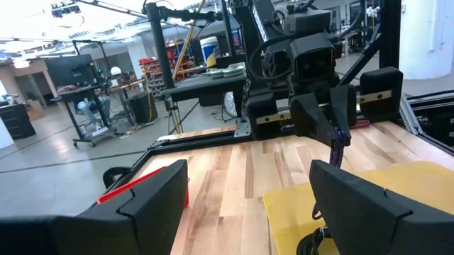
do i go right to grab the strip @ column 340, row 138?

Yes.

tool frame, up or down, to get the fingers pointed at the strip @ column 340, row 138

Down.

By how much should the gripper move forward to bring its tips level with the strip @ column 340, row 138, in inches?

4.6 inches.

